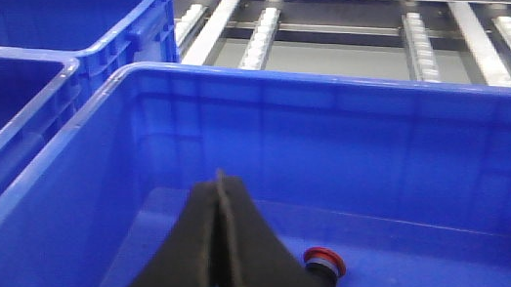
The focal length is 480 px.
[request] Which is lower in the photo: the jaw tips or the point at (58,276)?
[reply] the point at (58,276)
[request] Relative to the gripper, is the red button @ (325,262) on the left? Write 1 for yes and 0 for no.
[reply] 0
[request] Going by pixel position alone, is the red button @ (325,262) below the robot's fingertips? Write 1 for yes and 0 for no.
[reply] 1
